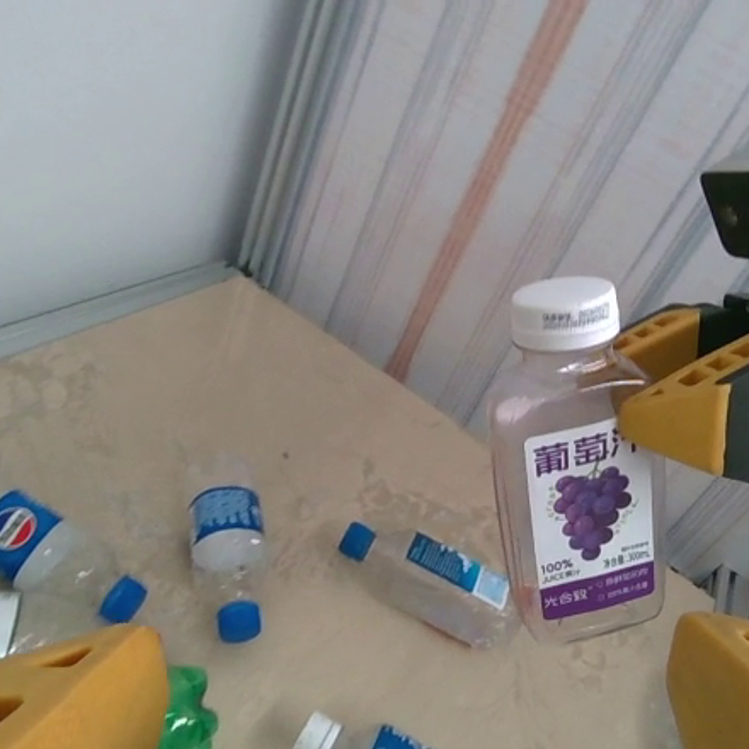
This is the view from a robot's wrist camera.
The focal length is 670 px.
Q1. Panning a tight window horizontally from the green bottle at 191,724 toward the grape-label bottle at 576,489: is that a pan to the left or right?
A: right
B: left
A1. A: right

Q2. Working up from the photo's lower edge, would the grape-label bottle at 576,489 be met sooner than the green bottle at 191,724?
A: no
B: yes
A2. A: no

Q3. Going left to right through the image, is the grape-label bottle at 576,489 the first of the green bottle at 191,724 and the grape-label bottle at 576,489 you would count?
A: no
B: yes
A3. A: no

